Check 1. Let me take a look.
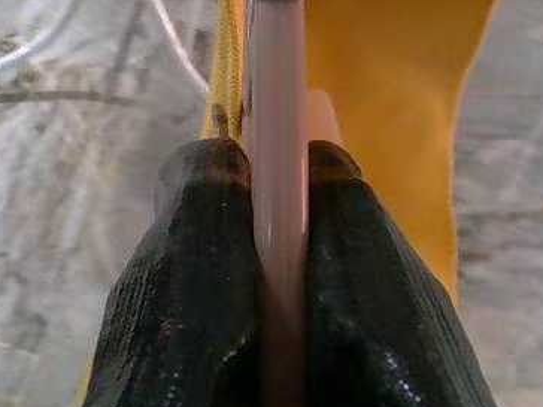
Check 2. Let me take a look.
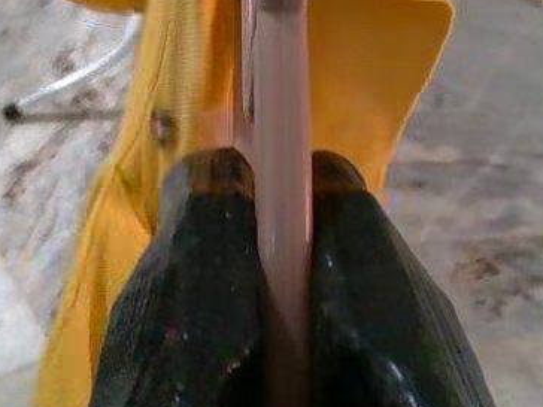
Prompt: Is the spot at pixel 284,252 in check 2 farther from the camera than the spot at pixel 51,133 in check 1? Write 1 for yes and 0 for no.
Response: 0

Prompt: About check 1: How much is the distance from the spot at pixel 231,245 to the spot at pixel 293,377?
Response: 1.5 centimetres.

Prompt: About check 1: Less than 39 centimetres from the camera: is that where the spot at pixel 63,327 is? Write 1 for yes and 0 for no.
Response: 0

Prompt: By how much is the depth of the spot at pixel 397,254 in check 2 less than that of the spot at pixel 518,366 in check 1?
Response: 87.7 centimetres.

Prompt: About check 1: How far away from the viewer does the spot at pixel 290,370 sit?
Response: 6.4 centimetres.

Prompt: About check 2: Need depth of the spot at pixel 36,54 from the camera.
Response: 111.7 centimetres.

